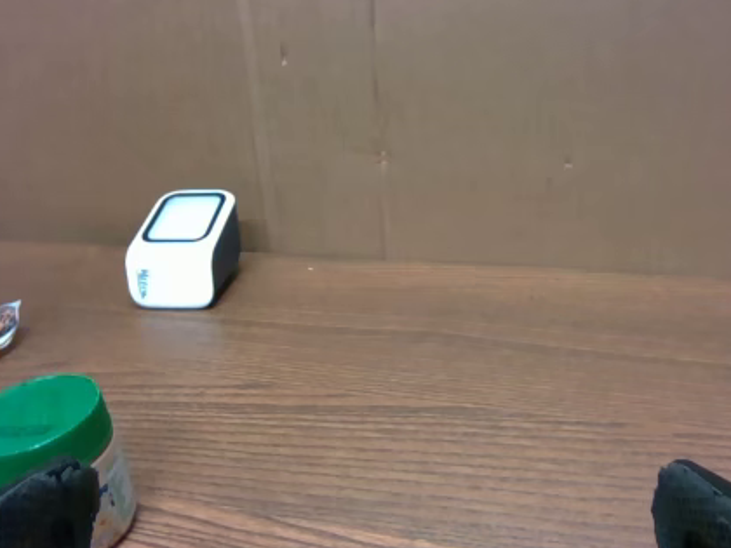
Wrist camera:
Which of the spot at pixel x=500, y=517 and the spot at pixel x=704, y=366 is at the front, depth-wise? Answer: the spot at pixel x=500, y=517
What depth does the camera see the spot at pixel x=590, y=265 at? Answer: 59.8 cm
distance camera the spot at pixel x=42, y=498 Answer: 8.3 cm
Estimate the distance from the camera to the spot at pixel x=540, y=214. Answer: 59.0 cm
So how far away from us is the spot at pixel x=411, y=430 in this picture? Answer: 38.6 cm
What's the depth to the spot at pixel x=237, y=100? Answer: 63.5 cm
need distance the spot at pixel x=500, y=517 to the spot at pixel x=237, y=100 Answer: 51.0 cm
